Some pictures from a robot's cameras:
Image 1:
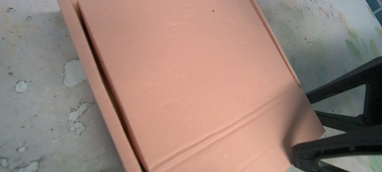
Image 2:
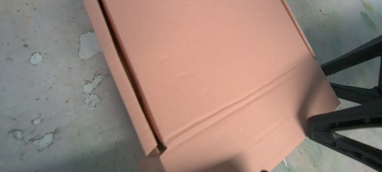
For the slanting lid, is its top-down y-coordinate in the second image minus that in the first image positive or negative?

negative

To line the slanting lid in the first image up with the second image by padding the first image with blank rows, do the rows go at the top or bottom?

bottom

